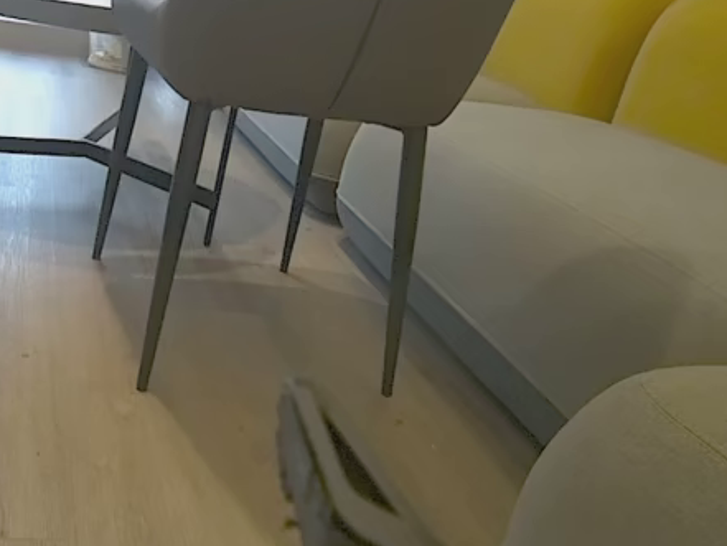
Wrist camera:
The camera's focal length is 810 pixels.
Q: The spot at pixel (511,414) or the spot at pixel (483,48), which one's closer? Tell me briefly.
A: That's the spot at pixel (483,48).
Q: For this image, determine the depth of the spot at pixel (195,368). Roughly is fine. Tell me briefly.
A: 48 inches, roughly.
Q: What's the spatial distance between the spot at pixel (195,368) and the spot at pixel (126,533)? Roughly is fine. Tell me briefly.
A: It comes to 15 inches.
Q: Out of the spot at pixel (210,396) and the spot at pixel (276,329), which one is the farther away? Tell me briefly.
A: The spot at pixel (276,329) is deeper.
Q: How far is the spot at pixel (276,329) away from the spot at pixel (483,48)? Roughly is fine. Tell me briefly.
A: About 22 inches, straight-line.
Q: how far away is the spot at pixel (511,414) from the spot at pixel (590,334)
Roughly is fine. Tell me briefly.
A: Estimated: 10 inches.
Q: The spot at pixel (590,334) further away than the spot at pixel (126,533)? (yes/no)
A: yes
